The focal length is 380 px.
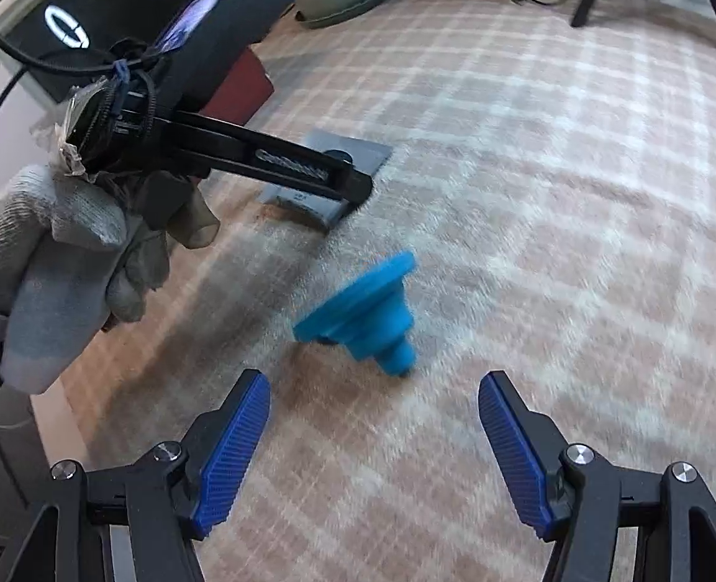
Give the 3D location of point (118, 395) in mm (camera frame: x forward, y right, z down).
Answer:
(256, -191, 84)

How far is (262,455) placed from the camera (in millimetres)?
187

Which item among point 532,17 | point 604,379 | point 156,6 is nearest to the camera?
point 604,379

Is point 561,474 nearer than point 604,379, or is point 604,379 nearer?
point 561,474

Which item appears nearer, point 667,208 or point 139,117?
point 139,117

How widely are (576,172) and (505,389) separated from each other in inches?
6.21

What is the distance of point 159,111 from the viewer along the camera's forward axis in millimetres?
123

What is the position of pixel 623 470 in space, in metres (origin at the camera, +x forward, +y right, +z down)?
(0.065, 0.060, 0.042)

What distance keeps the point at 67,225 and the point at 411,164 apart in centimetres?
20.4

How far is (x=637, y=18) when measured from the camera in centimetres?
23.2

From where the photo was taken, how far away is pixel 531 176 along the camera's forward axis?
0.202 meters

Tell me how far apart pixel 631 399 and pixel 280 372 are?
0.178m

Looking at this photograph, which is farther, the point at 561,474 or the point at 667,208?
the point at 667,208

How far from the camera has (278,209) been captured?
275 mm

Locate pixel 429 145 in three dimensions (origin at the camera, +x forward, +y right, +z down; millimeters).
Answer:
(245, 48, -99)

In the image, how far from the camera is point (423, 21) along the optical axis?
1.140 ft

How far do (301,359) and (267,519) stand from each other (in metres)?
0.090

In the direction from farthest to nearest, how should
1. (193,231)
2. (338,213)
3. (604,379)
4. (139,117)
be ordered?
(338,213), (193,231), (604,379), (139,117)

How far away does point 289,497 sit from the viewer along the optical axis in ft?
0.560

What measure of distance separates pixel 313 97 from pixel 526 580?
15.70 inches

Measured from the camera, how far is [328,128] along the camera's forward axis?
0.988 feet

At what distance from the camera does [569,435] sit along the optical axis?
0.445ft

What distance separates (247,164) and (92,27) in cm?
146.0
